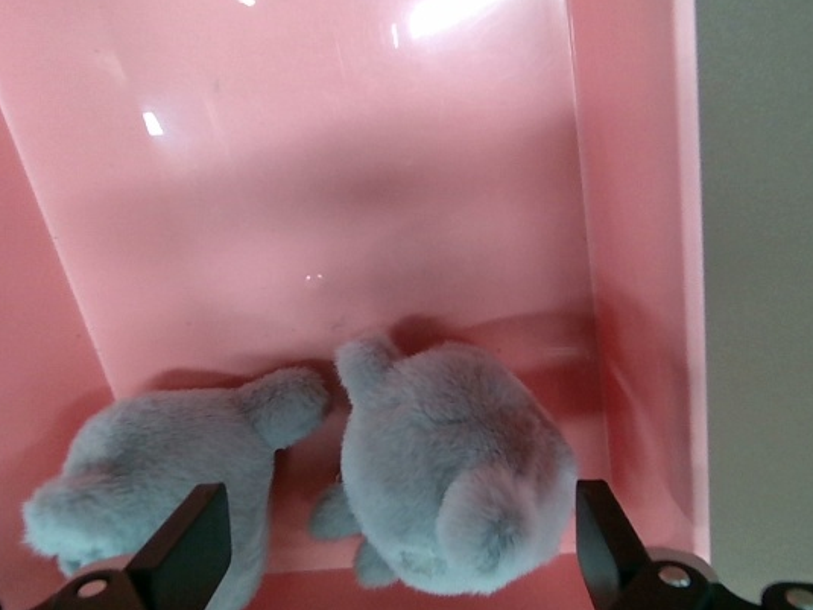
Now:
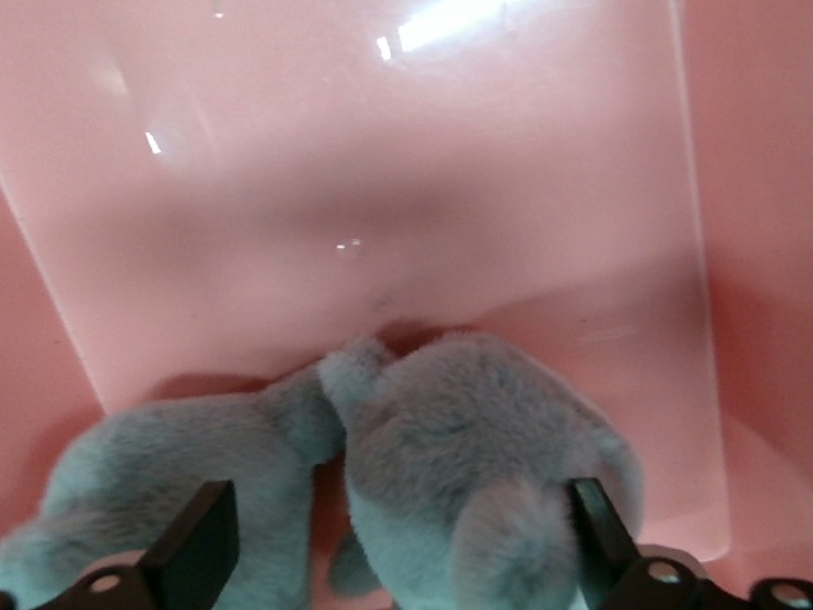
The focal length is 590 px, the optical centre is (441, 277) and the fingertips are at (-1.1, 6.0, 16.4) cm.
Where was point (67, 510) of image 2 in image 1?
[83, 471]
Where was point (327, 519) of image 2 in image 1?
[281, 492]
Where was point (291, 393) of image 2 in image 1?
[260, 392]
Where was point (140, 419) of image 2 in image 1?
[141, 405]
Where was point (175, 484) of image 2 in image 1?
[164, 458]
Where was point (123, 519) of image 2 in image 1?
[124, 481]
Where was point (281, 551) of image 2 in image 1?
[242, 514]
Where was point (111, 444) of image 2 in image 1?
[118, 424]
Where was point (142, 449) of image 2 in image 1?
[141, 430]
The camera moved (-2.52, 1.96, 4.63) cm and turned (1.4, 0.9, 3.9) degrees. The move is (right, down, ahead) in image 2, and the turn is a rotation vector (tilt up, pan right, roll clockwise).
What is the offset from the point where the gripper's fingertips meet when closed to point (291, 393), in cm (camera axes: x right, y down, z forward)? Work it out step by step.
In image 1: (260, 392)
Lens distortion: small
Corrected for the turn = (260, 392) rotated by (-1.4, -0.9, -3.9) degrees = (258, 420)
Disparity in x = 258 - 291 = -33 px
Pixels from centre = 258 - 441 = -183 px
Depth = (focal length * move right - pixels from centre * move ahead) / disparity = (590 * (-2.52) - (-183) * 4.63) / (-33) = (-1486.8 - (-847.29)) / (-33) = -639.51 / (-33) = 19.4 cm
Right of the camera = (x - centre x) * depth / focal length = (291 - 441) * 19.4 / 590 = -4.9 cm
Down from the camera = (y - centre y) * depth / focal length = (393 - 277) * 19.4 / 590 = 3.8 cm
From the fingertips = (right, down, depth) - fingertips = (-4.9, 3.8, 19.4) - (-1.1, 6.0, 16.4) = (-3.8, -2.2, 3.0) cm
Would closing now pinch that exact spot? no
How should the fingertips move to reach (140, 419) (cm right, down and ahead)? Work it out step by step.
In image 1: (141, 405)
Lens distortion: small
Corrected for the turn = (141, 405) rotated by (-1.4, -0.9, -3.9) degrees = (137, 442)
Disparity in y = 442 - 419 = 23 px
Pixels from centre = 442 - 277 = 165 px
Depth = (focal length * move down - pixels from centre * move ahead) / disparity = (590 * 1.96 - 165 * 4.63) / 23 = (1156.4 - 763.95) / 23 = 392.45 / 23 = 17.1 cm
Right of the camera = (x - centre x) * depth / focal length = (140 - 441) * 17.1 / 590 = -8.7 cm
Down from the camera = (y - centre y) * depth / focal length = (419 - 277) * 17.1 / 590 = 4.1 cm
From the fingertips = (right, down, depth) - fingertips = (-8.7, 4.1, 17.1) - (-1.1, 6.0, 16.4) = (-7.6, -1.9, 0.7) cm
Would closing now pinch that exact spot? no
